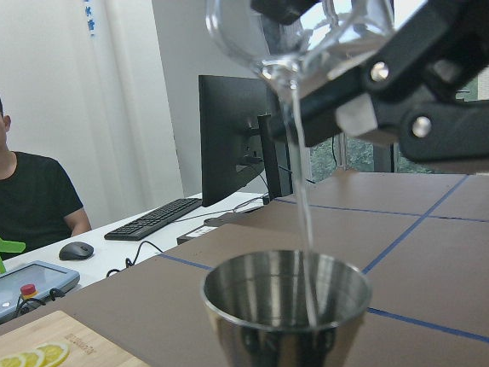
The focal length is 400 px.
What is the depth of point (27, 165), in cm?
155.0
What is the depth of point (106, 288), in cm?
67.8
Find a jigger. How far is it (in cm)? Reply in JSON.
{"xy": [285, 362], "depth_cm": 16.1}
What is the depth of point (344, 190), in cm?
112.7
